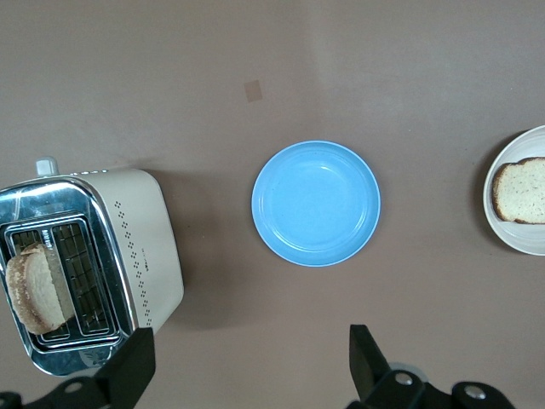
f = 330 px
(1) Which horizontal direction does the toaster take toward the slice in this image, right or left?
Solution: Right
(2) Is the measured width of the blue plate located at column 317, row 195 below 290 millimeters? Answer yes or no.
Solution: Yes
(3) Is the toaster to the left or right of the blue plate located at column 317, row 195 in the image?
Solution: Left
